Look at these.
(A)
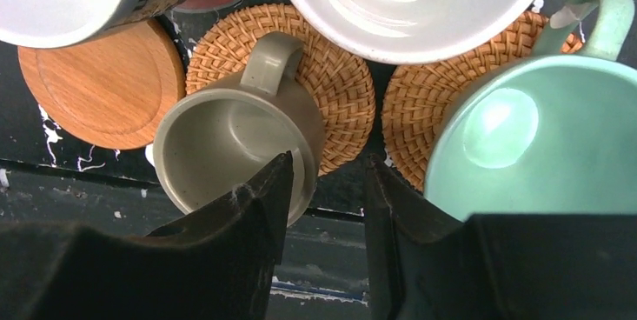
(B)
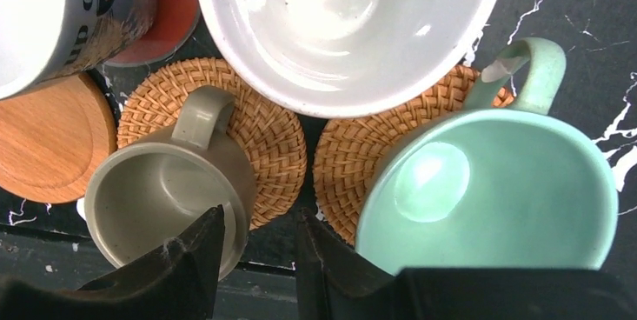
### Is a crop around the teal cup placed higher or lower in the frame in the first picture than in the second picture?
Higher

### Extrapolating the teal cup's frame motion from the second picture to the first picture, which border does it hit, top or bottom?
Top

